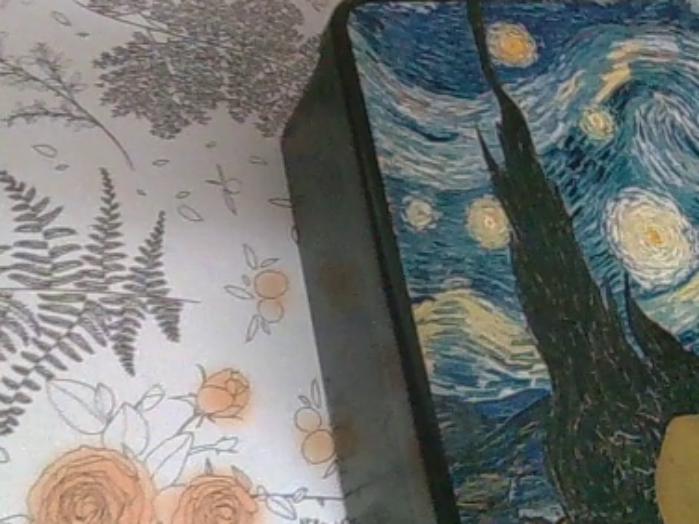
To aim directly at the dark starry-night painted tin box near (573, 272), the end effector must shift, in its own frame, down.
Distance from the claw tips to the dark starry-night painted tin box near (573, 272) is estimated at 14 centimeters.
